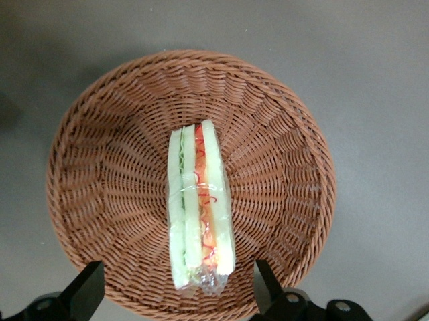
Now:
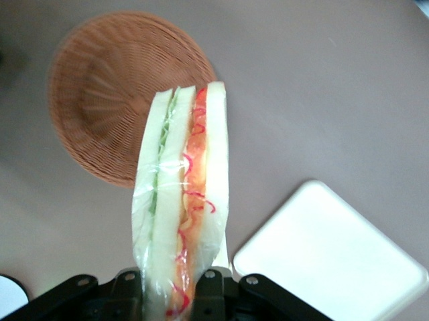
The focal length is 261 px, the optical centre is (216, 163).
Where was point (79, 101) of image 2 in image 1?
[94, 182]
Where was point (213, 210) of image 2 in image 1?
moved
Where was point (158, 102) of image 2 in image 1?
moved
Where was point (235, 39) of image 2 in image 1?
[349, 94]
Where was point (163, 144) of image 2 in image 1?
moved
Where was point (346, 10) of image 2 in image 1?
out of view
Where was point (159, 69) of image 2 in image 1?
[227, 138]
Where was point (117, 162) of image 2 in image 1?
[149, 274]
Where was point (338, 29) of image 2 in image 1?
out of view
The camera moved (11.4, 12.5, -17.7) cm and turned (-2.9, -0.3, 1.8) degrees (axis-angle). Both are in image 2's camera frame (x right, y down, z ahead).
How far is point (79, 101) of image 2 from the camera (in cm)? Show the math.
Same point in image 1: (94, 182)
Lens distortion: small
Corrected for the turn = (94, 182) rotated by (2.9, 0.3, -1.8) degrees = (96, 173)
Disparity in y = 173 − 101 = 72 px
Pixels from centre = 173 − 163 = 10 px
Depth = (focal length × move down − pixels from centre × move ahead) ÷ disparity = (261 × 12.5 − 10 × (-17.7)) ÷ 72 = (3262.5 − (-177)) ÷ 72 = 3439.5 ÷ 72 = 47.8 cm
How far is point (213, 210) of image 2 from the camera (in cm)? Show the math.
Same point in image 1: it moved, so can't triangulate
Estimated depth ≈ 12.9 cm
